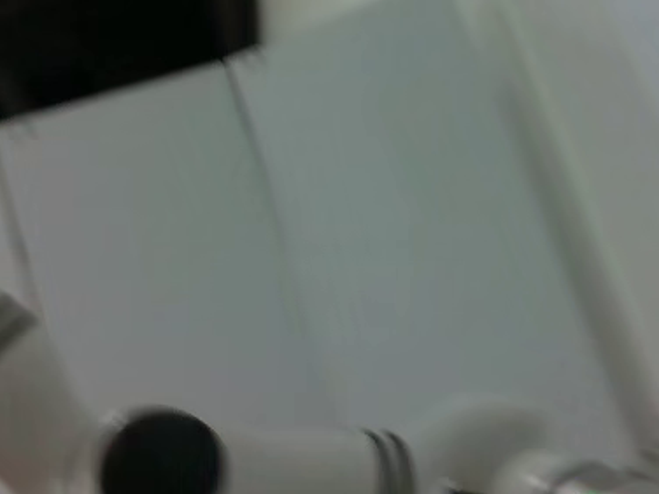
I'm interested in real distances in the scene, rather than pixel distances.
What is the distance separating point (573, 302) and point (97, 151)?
737 millimetres

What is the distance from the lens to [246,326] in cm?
154.1

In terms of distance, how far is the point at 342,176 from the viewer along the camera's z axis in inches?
60.59

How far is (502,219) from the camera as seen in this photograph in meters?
1.465

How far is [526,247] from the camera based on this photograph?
1.452m

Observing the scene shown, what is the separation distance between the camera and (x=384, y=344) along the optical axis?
1497 mm

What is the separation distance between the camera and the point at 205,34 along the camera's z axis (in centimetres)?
435.1

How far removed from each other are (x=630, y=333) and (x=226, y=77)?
696 mm

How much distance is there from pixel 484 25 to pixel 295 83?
0.293 m

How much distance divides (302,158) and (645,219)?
0.537 metres

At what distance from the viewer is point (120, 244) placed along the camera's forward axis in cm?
158.2

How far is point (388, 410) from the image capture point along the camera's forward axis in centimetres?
148.7

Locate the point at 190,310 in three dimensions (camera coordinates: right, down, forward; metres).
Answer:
(-0.201, 0.092, 1.555)

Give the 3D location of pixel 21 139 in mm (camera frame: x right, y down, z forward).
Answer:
(-460, -163, 1625)

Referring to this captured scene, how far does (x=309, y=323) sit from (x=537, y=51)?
1.632 ft

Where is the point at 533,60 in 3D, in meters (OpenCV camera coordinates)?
(0.278, -0.255, 1.424)

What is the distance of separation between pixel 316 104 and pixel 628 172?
512 millimetres

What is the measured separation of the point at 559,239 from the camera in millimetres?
1440
